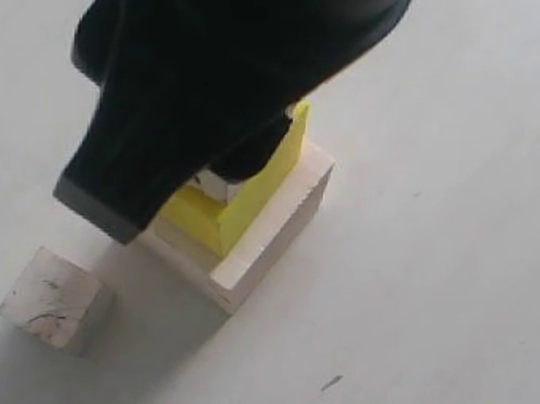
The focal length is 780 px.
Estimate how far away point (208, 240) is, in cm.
32.4
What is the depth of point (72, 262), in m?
0.390
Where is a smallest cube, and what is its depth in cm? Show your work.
Location: (56, 303)
Endpoints: (20, 278), (96, 327)
Size in pixels = sqrt((96 - 20)^2 + (327 - 278)^2) = 90 px
Actual size: about 4.6 cm
Depth = focal length * actual size / size in pixels = 780 * 4.6 / 90 = 39.9 cm
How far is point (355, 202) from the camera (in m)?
0.437
